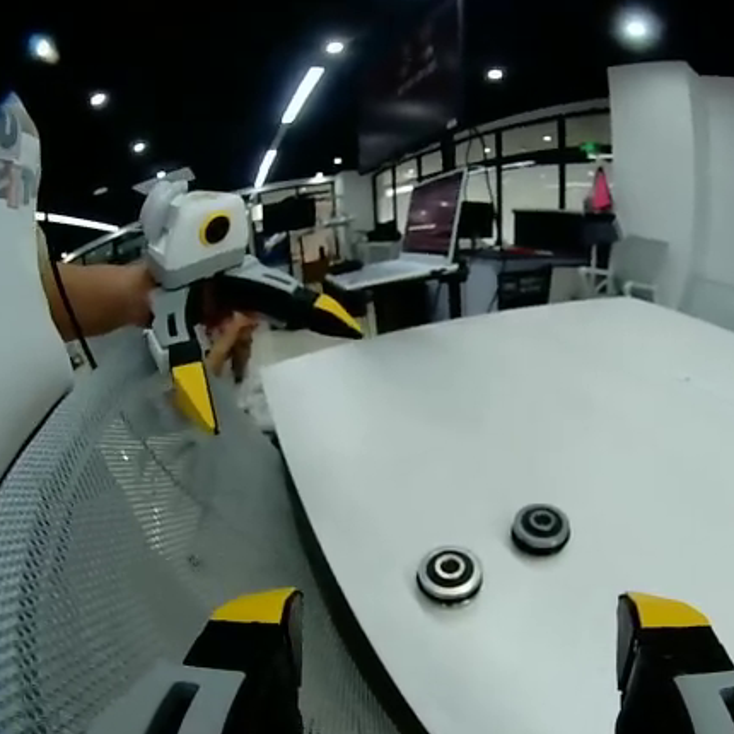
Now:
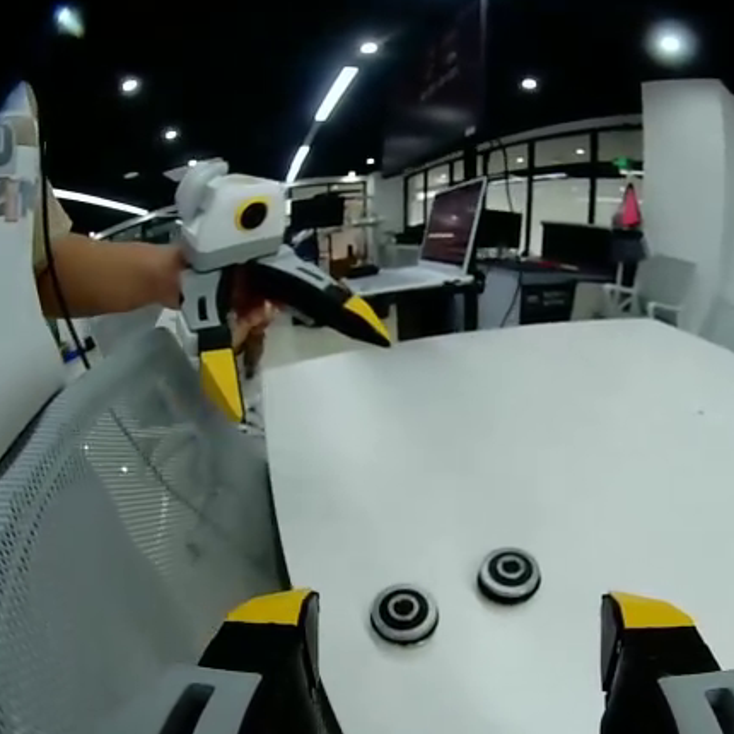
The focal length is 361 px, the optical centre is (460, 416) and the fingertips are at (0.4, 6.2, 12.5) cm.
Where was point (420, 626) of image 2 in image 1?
[467, 583]
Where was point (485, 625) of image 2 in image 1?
[523, 578]
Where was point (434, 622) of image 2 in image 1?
[479, 578]
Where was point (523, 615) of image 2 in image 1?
[556, 566]
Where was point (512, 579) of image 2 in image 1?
[545, 531]
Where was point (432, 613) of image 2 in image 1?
[477, 570]
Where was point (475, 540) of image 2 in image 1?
[496, 504]
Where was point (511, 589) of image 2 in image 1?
[544, 541]
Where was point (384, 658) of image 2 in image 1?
[434, 619]
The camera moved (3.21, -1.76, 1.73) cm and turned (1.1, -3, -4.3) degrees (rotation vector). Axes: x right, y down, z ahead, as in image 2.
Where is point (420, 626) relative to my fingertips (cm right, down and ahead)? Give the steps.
In image 1: (467, 583)
Lens distortion: too large to triangulate
Estimated depth ≈ 19.1 cm
Right of the camera ≈ -2.4 cm
Down from the camera ≈ 12.7 cm
From the fingertips = (right, down, depth) − fingertips = (-2.4, 12.7, 19.1) − (0.4, 6.2, 12.5) = (-2.8, 6.5, 6.6) cm
Would closing now pinch that exact spot? no
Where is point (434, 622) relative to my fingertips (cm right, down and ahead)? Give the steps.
In image 1: (479, 578)
Lens distortion: too large to triangulate
Estimated depth ≈ 19.7 cm
Right of the camera ≈ -1.6 cm
Down from the camera ≈ 12.7 cm
From the fingertips = (right, down, depth) − fingertips = (-1.6, 12.7, 19.7) − (0.4, 6.2, 12.5) = (-2.0, 6.5, 7.2) cm
Would closing now pinch that exact spot? no
